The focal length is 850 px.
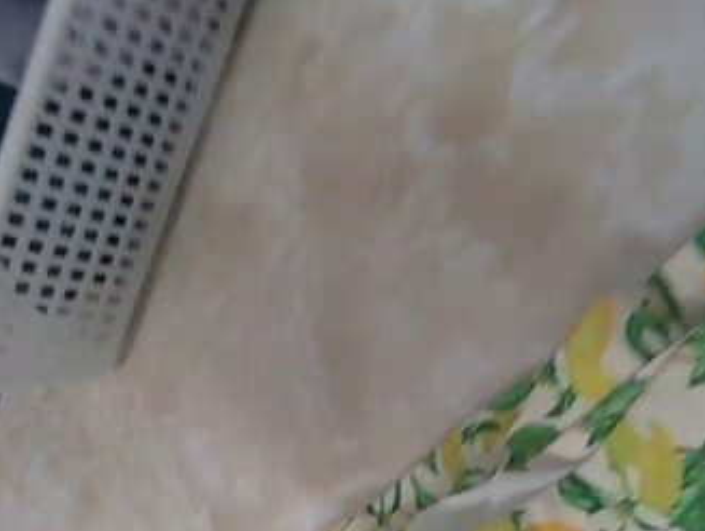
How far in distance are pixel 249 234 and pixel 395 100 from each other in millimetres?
99

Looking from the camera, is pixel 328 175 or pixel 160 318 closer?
pixel 328 175

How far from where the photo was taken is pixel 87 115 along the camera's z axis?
0.383 metres

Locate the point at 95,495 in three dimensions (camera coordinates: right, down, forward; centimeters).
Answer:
(-14.1, 12.6, 45.0)

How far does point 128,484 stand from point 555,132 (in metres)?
0.280

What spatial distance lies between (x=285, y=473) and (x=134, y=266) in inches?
6.10

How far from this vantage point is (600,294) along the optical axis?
0.850ft

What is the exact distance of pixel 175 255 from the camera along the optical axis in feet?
1.455

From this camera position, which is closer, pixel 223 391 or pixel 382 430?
pixel 382 430

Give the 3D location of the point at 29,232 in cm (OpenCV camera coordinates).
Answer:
(-14.7, -1.5, 38.0)

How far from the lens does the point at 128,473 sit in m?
0.431

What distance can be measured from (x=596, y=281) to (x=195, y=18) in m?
0.246

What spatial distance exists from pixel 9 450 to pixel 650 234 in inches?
17.71

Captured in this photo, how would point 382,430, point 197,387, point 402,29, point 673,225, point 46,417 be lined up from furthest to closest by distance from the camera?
point 46,417 > point 197,387 > point 402,29 > point 382,430 > point 673,225

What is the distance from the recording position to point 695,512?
19.7 cm

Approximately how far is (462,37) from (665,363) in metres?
0.165

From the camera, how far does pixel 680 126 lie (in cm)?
25.5

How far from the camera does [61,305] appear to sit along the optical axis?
16.18 inches

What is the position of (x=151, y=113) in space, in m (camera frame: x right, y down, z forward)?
(-0.096, -0.072, 0.410)

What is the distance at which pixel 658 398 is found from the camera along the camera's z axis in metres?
0.208

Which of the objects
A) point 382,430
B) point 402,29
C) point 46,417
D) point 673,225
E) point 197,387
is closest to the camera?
point 673,225

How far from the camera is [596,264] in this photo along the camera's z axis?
10.35 inches

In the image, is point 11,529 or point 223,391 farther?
point 11,529
